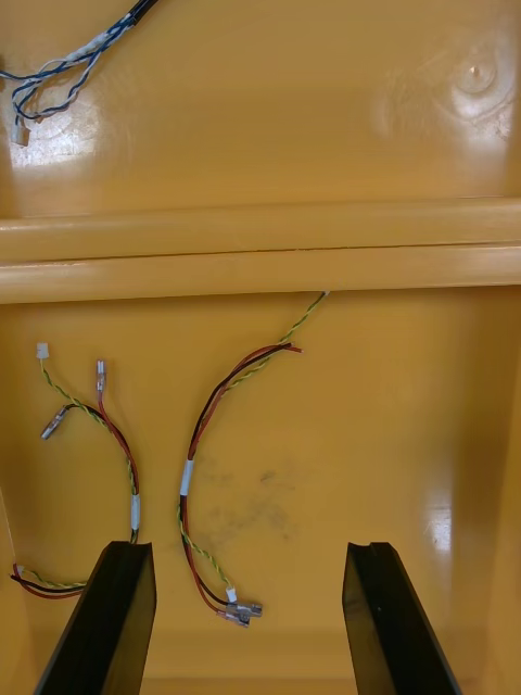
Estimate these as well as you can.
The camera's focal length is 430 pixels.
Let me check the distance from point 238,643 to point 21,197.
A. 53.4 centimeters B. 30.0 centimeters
B. 30.0 centimeters
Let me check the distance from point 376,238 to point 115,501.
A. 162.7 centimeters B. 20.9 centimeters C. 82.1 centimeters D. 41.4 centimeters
B. 20.9 centimeters
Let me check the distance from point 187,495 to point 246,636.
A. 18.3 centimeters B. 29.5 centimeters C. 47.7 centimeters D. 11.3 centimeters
D. 11.3 centimeters
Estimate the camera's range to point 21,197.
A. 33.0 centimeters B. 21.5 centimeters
B. 21.5 centimeters
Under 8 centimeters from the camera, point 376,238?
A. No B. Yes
A. No
